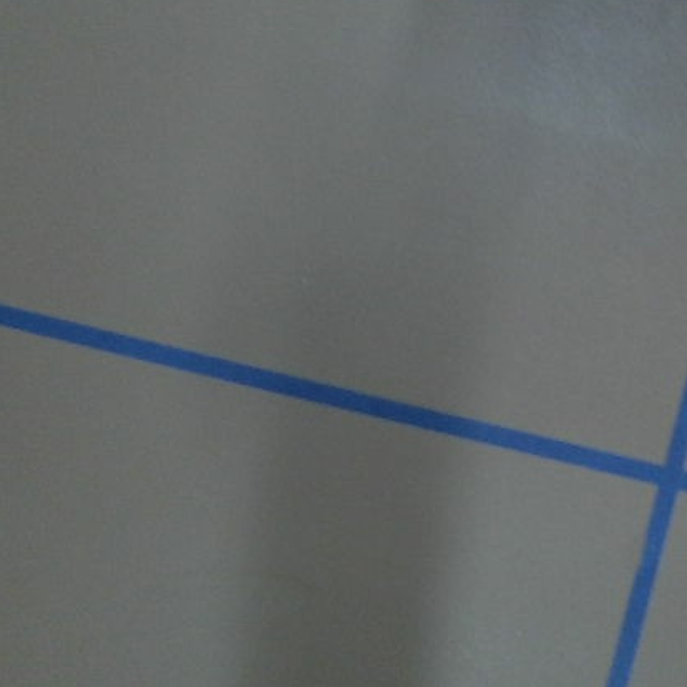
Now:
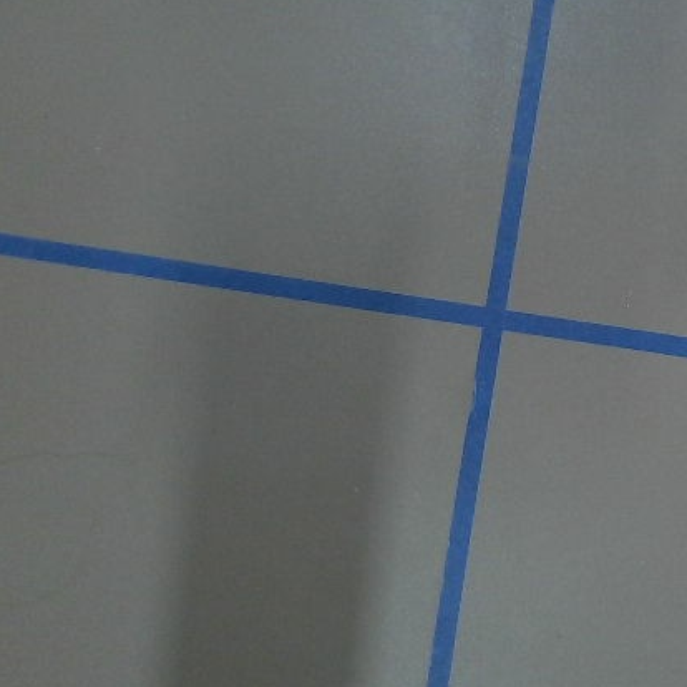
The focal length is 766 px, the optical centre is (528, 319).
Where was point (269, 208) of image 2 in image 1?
[466, 349]
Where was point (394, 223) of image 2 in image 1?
[583, 375]
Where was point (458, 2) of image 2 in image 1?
[667, 164]
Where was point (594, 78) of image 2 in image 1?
out of view
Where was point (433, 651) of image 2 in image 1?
out of view
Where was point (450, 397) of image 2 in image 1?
[620, 552]
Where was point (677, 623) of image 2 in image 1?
out of view
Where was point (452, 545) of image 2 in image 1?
out of view
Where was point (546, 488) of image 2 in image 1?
out of view
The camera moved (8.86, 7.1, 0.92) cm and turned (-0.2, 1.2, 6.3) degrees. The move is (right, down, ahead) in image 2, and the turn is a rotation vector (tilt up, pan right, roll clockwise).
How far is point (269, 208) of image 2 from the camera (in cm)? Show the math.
Match in image 1: (466, 349)
Lens distortion: small
Without the rotation = (466, 349) rotated by (0.2, -1.2, -6.3) degrees = (453, 354)
Parallax in x = 453 − 269 = 184 px
Pixels from centre = 453 − 528 = -75 px
Depth = (focal length × move right − pixels from centre × move ahead) / parallax = (766 × 8.86 − (-75) × 0.92) / 184 = (6786.76 − (-69)) / 184 = 6855.76 / 184 = 37.3 cm
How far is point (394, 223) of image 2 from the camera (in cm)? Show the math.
Match in image 1: (583, 375)
Lens distortion: small
Without the rotation = (583, 375) rotated by (0.2, -1.2, -6.3) degrees = (573, 367)
Parallax in x = 573 − 394 = 179 px
Pixels from centre = 573 − 528 = 45 px
Depth = (focal length × move right − pixels from centre × move ahead) / parallax = (766 × 8.86 − 45 × 0.92) / 179 = (6786.76 − 41.4) / 179 = 6745.36 / 179 = 37.7 cm
